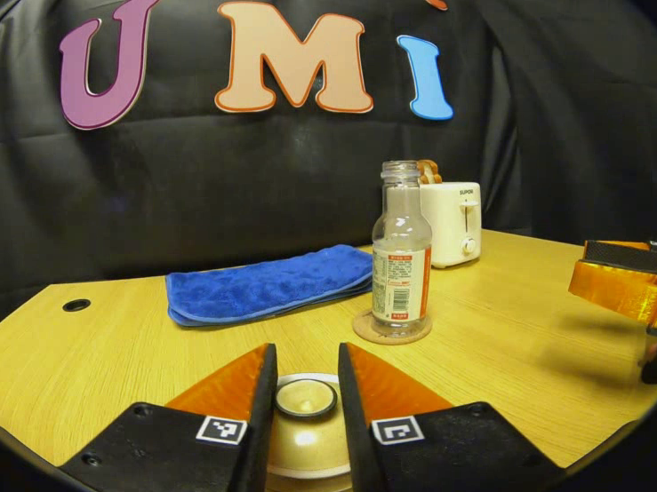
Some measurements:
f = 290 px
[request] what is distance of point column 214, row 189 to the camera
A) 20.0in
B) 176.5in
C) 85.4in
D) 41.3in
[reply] A
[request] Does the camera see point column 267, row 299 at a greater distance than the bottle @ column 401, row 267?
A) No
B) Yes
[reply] B
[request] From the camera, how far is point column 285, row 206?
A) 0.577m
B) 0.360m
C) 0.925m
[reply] A
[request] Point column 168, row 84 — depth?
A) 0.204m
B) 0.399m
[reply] B
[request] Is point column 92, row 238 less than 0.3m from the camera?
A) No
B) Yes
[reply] A
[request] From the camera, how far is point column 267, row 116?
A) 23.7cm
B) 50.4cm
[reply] B
